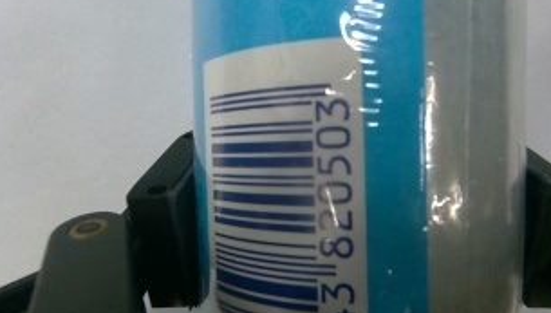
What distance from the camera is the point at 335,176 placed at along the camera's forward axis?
0.175 feet

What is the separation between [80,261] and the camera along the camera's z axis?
0.07 metres

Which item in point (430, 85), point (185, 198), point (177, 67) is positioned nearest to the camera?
point (430, 85)

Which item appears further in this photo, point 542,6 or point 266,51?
point 542,6

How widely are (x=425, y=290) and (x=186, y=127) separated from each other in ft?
0.24

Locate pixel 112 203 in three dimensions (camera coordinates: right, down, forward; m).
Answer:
(-0.043, 0.013, 0.109)

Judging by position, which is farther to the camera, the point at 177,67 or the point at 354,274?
the point at 177,67

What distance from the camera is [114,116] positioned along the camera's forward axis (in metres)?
0.11

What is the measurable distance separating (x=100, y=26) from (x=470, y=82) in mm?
93

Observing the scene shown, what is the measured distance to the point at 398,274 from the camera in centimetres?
5.3

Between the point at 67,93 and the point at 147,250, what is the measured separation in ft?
0.18

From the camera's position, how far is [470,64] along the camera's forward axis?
0.174 feet

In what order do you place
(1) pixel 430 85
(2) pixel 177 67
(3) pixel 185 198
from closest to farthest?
(1) pixel 430 85, (3) pixel 185 198, (2) pixel 177 67

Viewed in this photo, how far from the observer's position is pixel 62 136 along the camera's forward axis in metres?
0.11

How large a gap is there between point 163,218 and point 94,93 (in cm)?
5.0

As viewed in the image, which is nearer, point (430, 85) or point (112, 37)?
point (430, 85)

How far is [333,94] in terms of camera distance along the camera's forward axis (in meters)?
0.05

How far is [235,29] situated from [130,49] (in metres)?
0.06

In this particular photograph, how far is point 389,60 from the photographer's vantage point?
51 mm

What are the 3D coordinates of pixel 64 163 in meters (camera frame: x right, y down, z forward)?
(-0.055, 0.002, 0.109)

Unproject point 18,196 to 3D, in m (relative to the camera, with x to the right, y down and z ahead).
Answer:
(-0.067, 0.011, 0.110)

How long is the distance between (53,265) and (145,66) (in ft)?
0.19

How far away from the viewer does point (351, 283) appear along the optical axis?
54 mm
